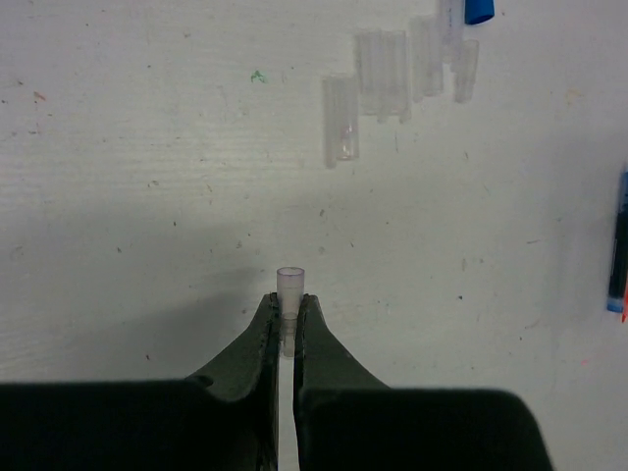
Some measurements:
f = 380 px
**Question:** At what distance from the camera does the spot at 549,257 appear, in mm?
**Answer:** ~267 millimeters

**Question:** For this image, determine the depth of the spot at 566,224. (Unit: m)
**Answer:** ~0.272 meters

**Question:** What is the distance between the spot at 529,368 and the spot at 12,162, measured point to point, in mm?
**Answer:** ~312 millimeters

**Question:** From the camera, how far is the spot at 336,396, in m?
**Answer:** ~0.033 meters

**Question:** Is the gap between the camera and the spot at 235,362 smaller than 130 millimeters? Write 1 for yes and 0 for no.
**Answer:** 1

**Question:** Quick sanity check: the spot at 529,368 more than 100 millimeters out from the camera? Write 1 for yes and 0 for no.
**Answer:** 1

